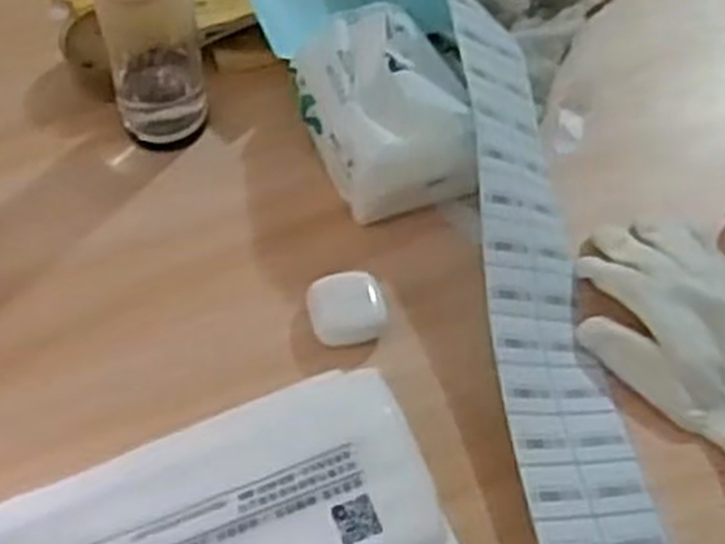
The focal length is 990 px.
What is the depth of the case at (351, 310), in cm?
65.4
